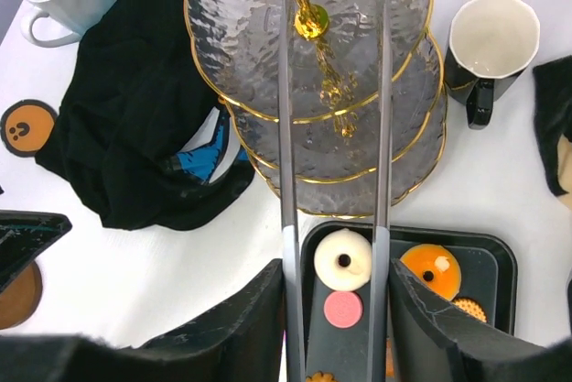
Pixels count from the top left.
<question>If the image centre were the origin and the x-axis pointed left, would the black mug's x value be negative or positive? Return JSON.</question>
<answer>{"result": "negative"}</answer>
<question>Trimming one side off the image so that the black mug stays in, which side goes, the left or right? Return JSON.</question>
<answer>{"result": "left"}</answer>
